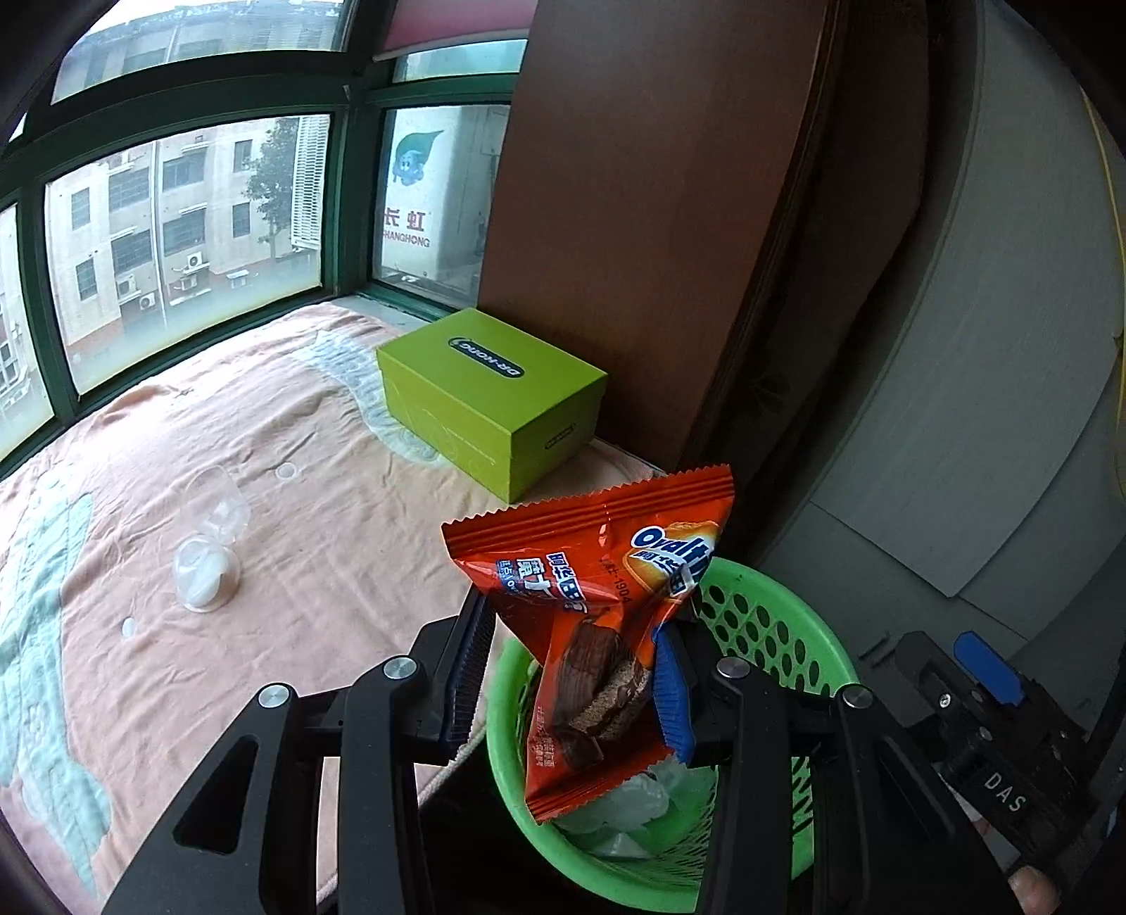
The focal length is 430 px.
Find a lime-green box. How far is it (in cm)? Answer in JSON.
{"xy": [493, 402], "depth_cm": 36.8}
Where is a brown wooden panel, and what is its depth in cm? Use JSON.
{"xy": [655, 212], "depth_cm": 34.0}
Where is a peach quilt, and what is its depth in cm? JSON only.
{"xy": [303, 507], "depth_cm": 35.1}
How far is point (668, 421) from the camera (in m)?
0.448
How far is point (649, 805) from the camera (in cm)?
32.7
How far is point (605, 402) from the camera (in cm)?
47.8
